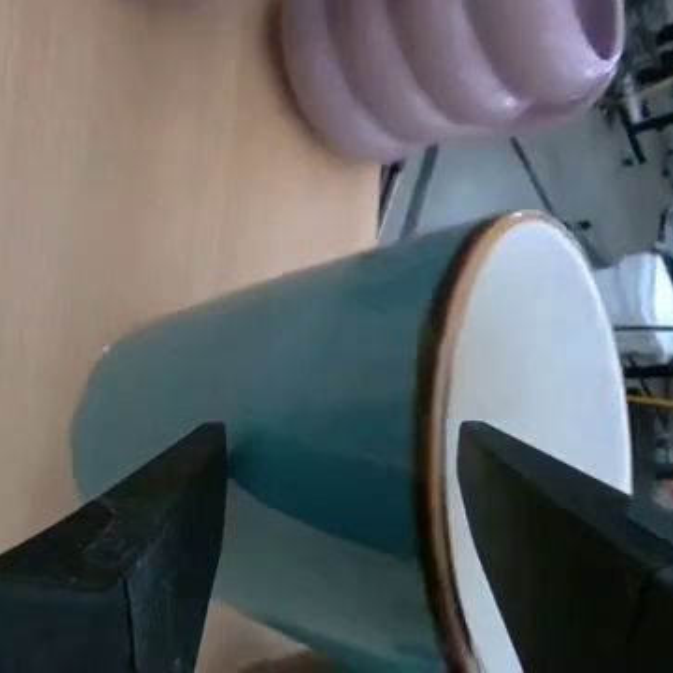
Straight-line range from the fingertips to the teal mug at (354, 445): 0.012 m.
